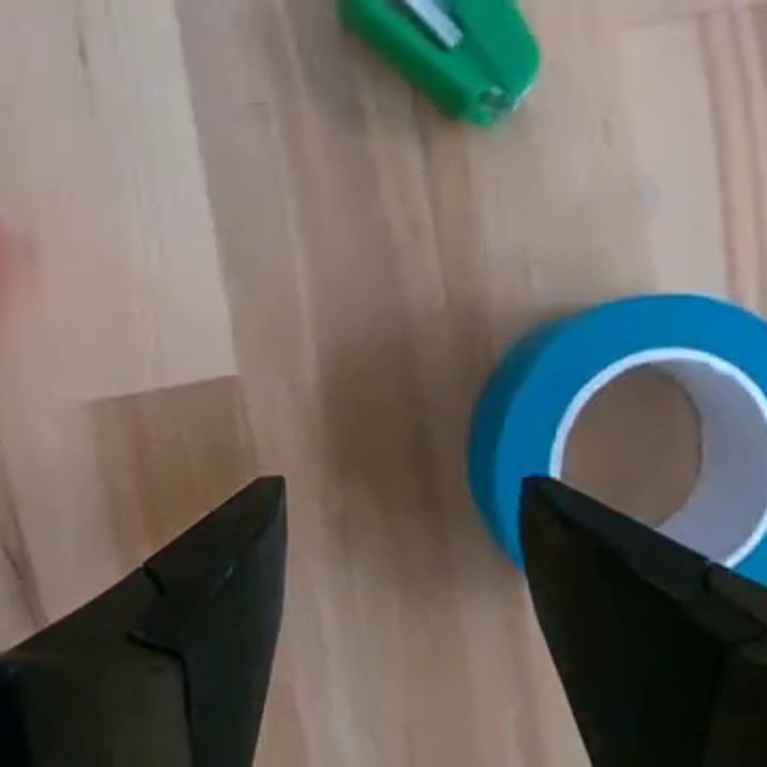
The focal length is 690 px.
Question: How much reach is still needed along the approach axis to get level with the big blue tape roll at (748, 520) in inches? Leave out the unit.
Answer: 0.5

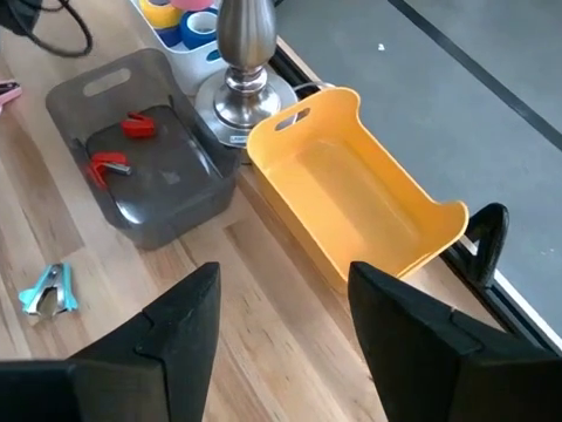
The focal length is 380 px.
Question: How much reach is still needed along the approach axis to get level with the yellow tray at (355, 209) in inches? Leave out the unit.
Answer: 12.3

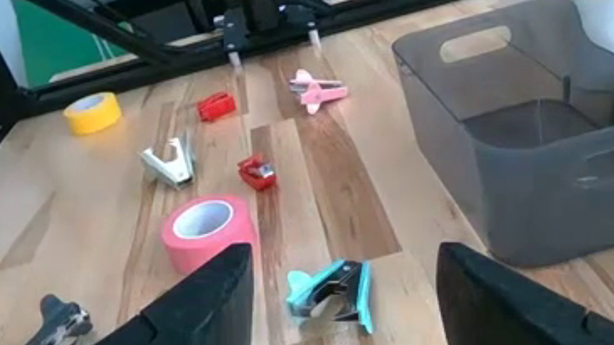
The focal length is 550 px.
Question: How much reach is still needed along the approach axis to get level with the pink tape roll at (211, 226) in inches? Leave out the unit.
Answer: 9.8

